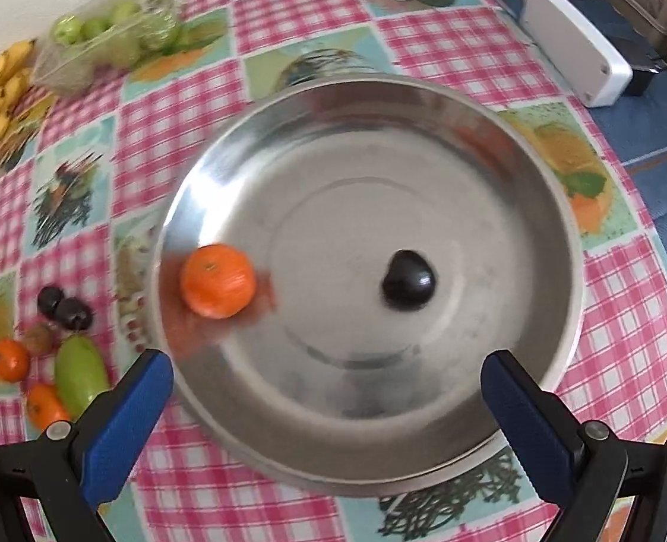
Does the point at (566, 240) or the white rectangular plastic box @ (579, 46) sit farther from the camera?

The white rectangular plastic box @ (579, 46)

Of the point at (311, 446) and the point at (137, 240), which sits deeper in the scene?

The point at (137, 240)

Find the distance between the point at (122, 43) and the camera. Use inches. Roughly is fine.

About 10 inches

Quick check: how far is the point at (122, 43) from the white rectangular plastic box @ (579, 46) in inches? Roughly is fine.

About 16 inches

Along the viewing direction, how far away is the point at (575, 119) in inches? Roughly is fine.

About 9 inches

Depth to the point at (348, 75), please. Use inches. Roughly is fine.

About 8 inches

